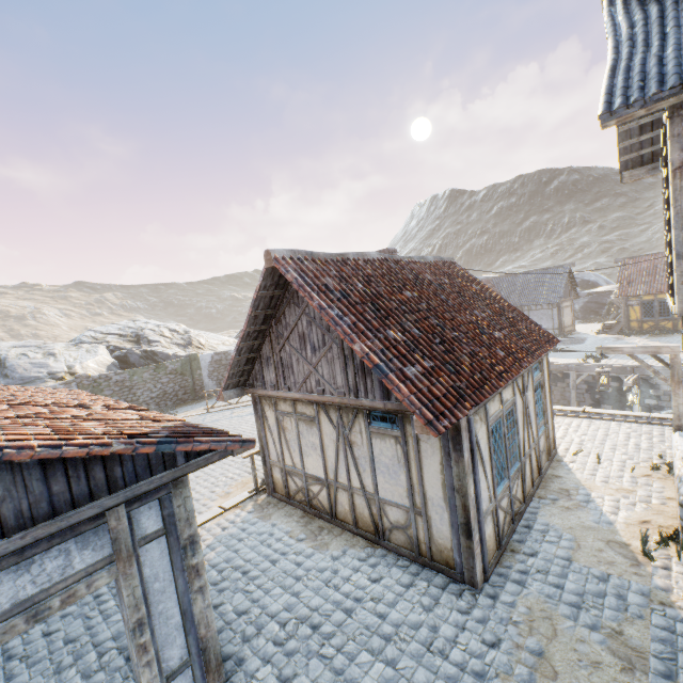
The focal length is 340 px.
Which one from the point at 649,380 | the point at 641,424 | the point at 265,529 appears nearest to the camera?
the point at 265,529

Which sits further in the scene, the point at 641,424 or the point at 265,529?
the point at 641,424

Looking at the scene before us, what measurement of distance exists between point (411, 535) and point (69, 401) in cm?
793

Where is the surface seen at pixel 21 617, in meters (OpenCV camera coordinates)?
(-3.01, 2.60, 3.21)

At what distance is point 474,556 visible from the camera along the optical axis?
5477 millimetres

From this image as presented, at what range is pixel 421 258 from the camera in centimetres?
1026

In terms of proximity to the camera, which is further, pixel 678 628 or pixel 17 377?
pixel 17 377

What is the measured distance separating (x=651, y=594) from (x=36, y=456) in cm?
813

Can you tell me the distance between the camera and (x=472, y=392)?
570 cm

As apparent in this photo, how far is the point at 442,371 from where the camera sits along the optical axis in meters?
5.81

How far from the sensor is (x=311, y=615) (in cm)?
550

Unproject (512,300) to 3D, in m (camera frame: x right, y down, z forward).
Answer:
(16.01, -3.84, 31.92)

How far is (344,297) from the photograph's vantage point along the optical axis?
6285mm

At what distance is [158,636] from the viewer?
13.4 feet

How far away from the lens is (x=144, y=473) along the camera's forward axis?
13.1 ft

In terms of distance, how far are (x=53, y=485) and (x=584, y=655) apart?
6570 millimetres

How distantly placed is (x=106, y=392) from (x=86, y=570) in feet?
65.4

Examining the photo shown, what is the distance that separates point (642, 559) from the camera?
569 centimetres

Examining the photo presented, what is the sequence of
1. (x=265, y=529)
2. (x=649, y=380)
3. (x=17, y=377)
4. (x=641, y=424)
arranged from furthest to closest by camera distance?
(x=17, y=377) > (x=649, y=380) > (x=641, y=424) > (x=265, y=529)

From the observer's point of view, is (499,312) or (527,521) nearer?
(527,521)

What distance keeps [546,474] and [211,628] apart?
8017 millimetres

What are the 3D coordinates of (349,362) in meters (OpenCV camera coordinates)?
(0.15, 0.38, 6.27)

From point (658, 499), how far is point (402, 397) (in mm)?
6646
